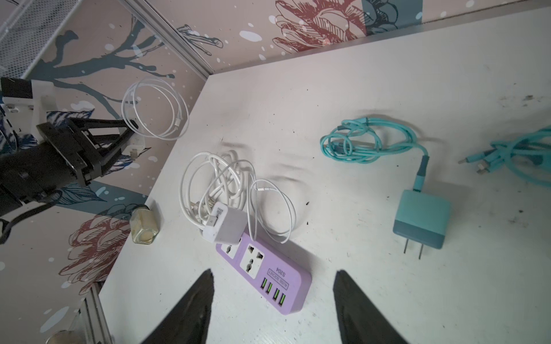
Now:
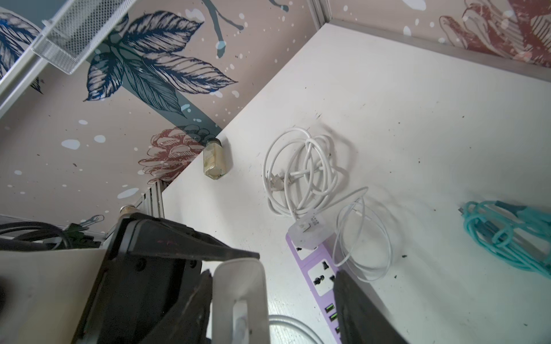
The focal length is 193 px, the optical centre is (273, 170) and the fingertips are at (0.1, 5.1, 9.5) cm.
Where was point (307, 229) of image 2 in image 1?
[215, 222]
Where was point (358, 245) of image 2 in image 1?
[276, 217]
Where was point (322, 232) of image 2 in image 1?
[231, 218]
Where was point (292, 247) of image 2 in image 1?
[223, 253]
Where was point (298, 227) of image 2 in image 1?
[210, 226]
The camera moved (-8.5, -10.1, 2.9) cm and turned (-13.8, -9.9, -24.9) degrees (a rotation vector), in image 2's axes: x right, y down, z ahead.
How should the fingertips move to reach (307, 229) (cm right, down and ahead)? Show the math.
Same point in image 1: (215, 222)
Lens distortion: small
Without the rotation = (215, 222) rotated by (13.8, 9.9, 24.9) degrees = (244, 154)
Shift in y = 154 - 229 = -75 px
Pixels from centre = 154 - 170 = -16 px
Depth = (focal length × move down - pixels from centre × move ahead) / shift = (193 × (-10.1) - (-16) × 2.9) / (-75) = (-1949.3 - (-46.4)) / (-75) = -1902.9 / (-75) = 25.4 cm
Right of the camera ≈ 4.4 cm
Down from the camera ≈ 7.3 cm
Offset = (right, down, depth) - fingertips = (4.4, 7.3, 25.4) - (0.1, 5.1, 9.5) = (4.3, 2.2, 15.9) cm
Between the fingers? no
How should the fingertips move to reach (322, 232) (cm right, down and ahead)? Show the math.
Same point in image 1: (231, 218)
Lens distortion: small
Without the rotation = (231, 218) rotated by (13.8, 9.9, 24.9) degrees = (259, 157)
Shift in y = 157 - 232 = -75 px
Pixels from centre = 157 - 170 = -13 px
Depth = (focal length × move down - pixels from centre × move ahead) / shift = (193 × (-10.1) - (-13) × 2.9) / (-75) = (-1949.3 - (-37.7)) / (-75) = -1911.6 / (-75) = 25.5 cm
Right of the camera ≈ 6.4 cm
Down from the camera ≈ 7.7 cm
Offset = (right, down, depth) - fingertips = (6.4, 7.7, 25.5) - (0.1, 5.1, 9.5) = (6.3, 2.6, 16.0) cm
Between the fingers? no
